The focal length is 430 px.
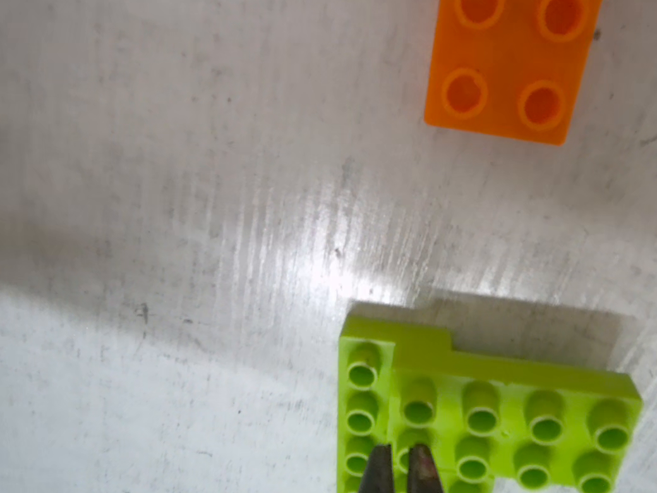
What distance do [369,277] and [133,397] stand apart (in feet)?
0.309

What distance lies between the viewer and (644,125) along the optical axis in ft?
0.307

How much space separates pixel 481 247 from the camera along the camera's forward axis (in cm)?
11.4

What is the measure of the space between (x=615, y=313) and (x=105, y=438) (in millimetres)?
178

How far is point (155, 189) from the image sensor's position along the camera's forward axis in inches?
5.05

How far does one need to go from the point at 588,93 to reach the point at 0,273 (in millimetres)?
178

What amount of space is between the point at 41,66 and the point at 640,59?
5.89 inches

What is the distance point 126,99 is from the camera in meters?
0.120

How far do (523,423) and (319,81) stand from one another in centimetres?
10.0

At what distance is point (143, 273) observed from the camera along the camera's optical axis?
0.140m

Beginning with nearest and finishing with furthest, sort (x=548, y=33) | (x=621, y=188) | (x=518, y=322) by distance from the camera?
(x=548, y=33) → (x=621, y=188) → (x=518, y=322)

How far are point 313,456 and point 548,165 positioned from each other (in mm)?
119

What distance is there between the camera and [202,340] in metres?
0.145

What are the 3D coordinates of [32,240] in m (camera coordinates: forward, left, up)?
(0.143, 0.087, 0.002)

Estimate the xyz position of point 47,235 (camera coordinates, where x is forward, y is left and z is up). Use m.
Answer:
(0.141, 0.082, 0.003)

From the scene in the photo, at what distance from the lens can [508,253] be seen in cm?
11.3

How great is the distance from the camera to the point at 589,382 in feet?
0.347

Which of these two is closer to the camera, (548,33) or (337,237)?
(548,33)

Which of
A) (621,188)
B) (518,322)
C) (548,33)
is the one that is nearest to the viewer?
(548,33)

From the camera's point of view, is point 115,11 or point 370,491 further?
point 115,11

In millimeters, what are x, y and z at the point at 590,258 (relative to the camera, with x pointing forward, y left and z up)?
(109, -73, -3)

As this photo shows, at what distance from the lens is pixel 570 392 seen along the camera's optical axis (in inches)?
4.08
